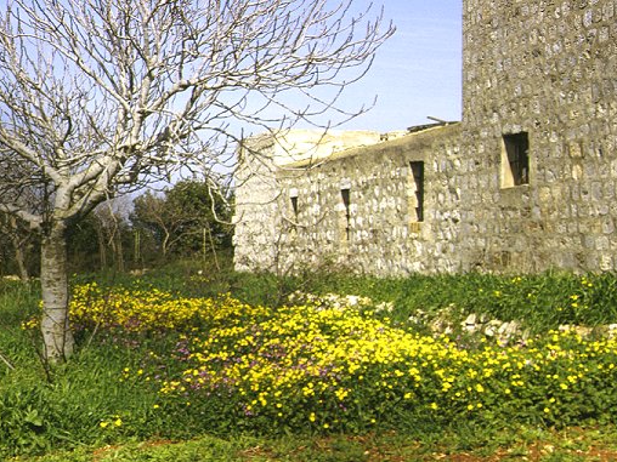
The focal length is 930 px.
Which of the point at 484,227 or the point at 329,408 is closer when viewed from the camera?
the point at 329,408

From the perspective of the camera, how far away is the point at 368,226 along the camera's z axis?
17.3m

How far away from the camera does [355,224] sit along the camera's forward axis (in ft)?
58.5

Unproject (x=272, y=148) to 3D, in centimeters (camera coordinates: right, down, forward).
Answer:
(-80, -185, 2090)

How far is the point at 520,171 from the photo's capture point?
1317cm

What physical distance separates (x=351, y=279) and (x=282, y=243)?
390 cm

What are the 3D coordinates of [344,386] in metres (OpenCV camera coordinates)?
(0.29, 1.26, 7.57)

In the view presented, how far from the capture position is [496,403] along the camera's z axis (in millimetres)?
7495

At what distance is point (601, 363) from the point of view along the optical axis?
25.5ft

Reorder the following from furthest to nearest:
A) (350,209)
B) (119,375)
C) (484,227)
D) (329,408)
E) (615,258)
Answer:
(350,209) > (484,227) > (615,258) > (119,375) > (329,408)

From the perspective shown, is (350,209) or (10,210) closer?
(10,210)

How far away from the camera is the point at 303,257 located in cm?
1996

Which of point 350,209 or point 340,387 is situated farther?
point 350,209

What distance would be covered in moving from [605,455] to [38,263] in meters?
19.2

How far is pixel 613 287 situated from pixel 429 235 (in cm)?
512

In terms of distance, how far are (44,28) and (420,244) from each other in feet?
26.4

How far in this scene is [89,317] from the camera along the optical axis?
11399 millimetres

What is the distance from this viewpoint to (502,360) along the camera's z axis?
26.3 ft

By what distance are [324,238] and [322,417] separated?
1167cm

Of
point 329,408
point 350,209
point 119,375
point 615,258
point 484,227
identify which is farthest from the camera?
point 350,209

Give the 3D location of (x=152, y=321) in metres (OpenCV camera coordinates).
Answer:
(-1.85, 1.08, 11.08)

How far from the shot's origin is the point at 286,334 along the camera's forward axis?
32.4 ft

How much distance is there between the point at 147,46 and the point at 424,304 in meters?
4.89
